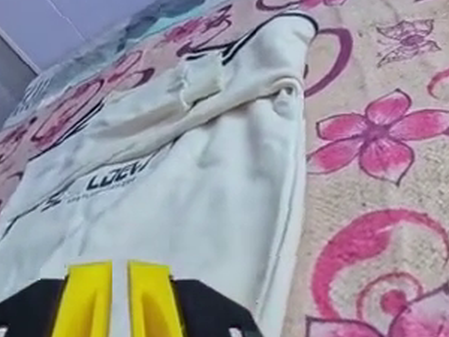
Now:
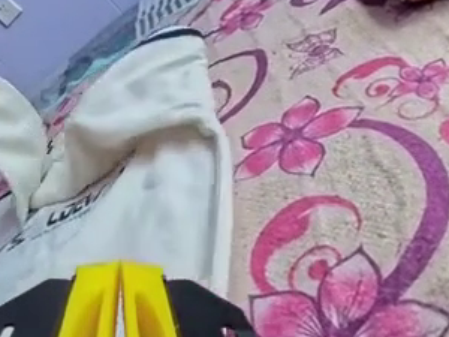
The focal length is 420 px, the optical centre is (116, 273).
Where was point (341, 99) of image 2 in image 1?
[437, 100]
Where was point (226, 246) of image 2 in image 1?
[290, 250]
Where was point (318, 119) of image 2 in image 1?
[408, 117]
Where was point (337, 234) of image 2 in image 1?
[421, 262]
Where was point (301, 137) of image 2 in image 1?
[387, 135]
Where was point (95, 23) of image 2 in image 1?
out of view
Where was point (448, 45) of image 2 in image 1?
out of view
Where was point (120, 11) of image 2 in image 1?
out of view
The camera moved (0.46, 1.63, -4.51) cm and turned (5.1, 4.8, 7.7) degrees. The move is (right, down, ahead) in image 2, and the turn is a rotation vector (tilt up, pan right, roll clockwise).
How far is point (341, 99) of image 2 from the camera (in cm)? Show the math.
Same point in image 1: (437, 100)
Lens distortion: too large to triangulate
Estimated depth ~ 33.7 cm
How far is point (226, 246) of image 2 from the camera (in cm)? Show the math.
Same point in image 1: (290, 250)
Lens distortion: too large to triangulate
Estimated depth ~ 32.0 cm
